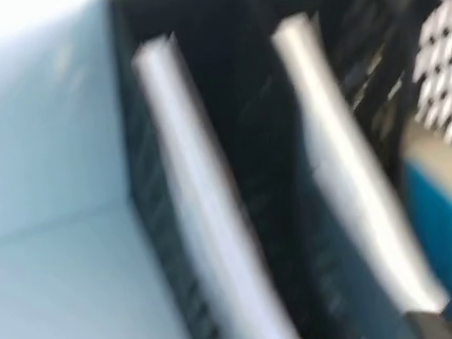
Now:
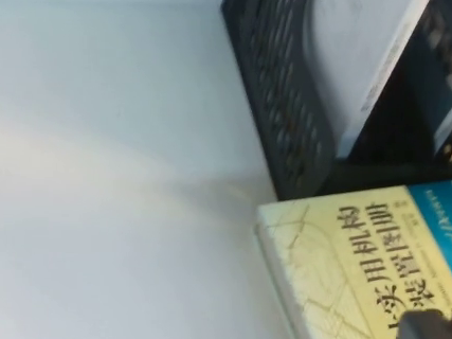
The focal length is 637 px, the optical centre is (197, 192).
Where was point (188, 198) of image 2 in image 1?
out of view
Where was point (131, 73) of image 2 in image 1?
[50, 324]
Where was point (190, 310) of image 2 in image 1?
out of view
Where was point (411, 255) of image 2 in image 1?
out of view
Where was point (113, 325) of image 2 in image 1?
out of view
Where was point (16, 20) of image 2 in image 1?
out of view
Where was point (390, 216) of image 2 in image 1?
out of view
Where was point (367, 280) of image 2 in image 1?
out of view
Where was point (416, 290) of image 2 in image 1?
out of view
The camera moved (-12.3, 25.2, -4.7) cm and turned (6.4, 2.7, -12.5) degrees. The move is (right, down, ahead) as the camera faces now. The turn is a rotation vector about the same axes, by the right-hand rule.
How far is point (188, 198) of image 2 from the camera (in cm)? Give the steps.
Same point in image 1: out of view, so can't triangulate
Depth ≈ 52.2 cm
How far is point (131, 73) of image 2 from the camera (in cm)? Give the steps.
Same point in image 1: (50, 324)
Lens distortion: small
Without the rotation = (50, 324) rotated by (-6.4, -2.7, 12.5) degrees = (-20, 362)
Parallax in y = 362 - 73 = 289 px
Pixels from centre = 362 - 192 = 170 px
Depth = (focal length · move down - pixels from centre · move ahead) / parallax = (637 · 25.2 - 170 · (-4.7)) / 289 = (16052.4 - (-799)) / 289 = 16851.4 / 289 = 58.3 cm
